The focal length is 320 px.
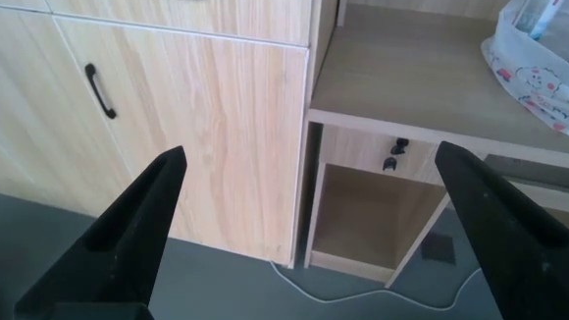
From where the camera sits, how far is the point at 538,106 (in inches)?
21.78

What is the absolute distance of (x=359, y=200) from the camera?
1097 mm

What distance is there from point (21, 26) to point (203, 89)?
1.138ft

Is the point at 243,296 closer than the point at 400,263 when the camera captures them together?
No

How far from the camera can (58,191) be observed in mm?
1034

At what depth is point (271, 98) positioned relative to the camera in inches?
22.12

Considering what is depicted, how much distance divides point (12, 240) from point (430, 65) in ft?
4.710

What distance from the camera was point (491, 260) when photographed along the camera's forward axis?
9.6cm

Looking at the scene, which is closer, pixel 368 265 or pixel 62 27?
pixel 62 27

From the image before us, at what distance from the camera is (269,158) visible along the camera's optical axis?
0.669 meters

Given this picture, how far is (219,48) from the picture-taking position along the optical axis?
1.687 feet

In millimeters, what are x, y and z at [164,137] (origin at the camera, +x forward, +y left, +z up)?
(699, 262, 47)

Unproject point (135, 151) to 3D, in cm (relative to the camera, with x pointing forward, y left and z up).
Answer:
(75.9, 35.4, 1.9)

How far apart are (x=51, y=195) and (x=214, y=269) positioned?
24.07 inches

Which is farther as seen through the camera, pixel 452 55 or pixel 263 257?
pixel 263 257

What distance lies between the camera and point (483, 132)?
20.99 inches

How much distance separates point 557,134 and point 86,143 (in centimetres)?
96.9
